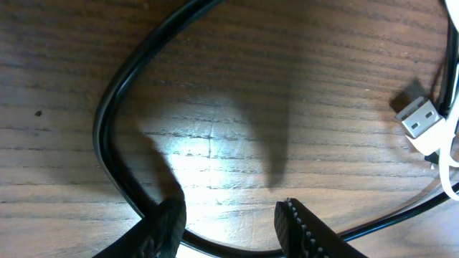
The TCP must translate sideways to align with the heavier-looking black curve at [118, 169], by 37 mm left.
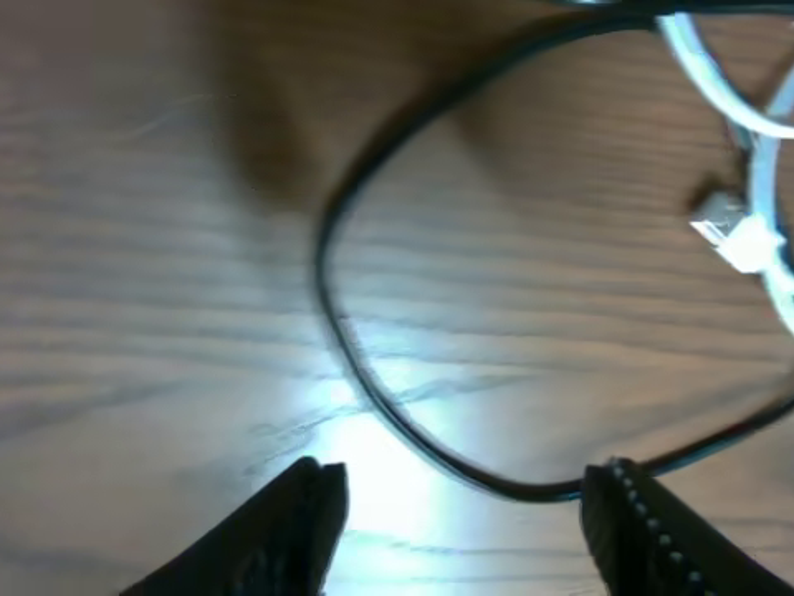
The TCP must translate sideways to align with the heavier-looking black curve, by 24 mm right.
